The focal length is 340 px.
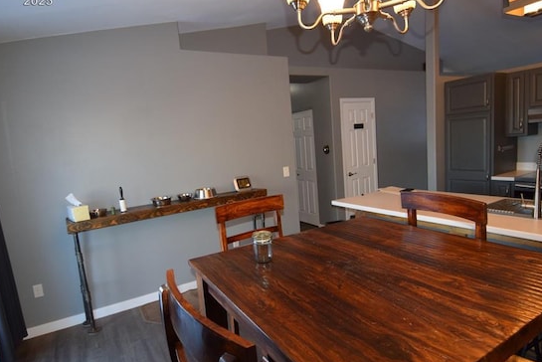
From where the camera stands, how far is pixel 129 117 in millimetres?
3144

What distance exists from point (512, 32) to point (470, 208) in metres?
4.18

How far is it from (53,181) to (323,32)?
396 centimetres

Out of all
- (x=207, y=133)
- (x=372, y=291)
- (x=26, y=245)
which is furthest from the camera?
(x=207, y=133)

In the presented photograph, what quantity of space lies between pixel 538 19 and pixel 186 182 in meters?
4.51

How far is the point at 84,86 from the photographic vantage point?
9.69 feet

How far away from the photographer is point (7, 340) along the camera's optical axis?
2.34m

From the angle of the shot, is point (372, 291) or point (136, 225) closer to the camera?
point (372, 291)

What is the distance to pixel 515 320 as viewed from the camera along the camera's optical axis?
90cm

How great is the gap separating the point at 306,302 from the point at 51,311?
9.11ft

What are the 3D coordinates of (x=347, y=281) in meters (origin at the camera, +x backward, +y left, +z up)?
(-1.23, -0.28, -0.37)

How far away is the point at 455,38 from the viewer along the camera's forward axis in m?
4.96

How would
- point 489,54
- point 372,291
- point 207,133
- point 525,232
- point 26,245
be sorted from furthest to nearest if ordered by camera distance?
point 489,54
point 207,133
point 26,245
point 525,232
point 372,291

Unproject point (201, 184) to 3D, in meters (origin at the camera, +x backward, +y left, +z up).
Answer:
(-3.52, 0.72, -0.04)

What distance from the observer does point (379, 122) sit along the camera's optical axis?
5559 millimetres

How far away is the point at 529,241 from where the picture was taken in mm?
1799

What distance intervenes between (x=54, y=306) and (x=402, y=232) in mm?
2913

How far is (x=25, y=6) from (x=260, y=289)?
2.32m

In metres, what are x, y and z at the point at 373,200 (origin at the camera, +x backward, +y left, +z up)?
(-2.75, -0.84, -0.16)

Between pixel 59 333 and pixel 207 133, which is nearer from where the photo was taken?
pixel 59 333

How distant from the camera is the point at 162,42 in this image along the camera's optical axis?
326cm

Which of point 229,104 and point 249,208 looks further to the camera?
point 229,104

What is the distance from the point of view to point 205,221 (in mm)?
3584
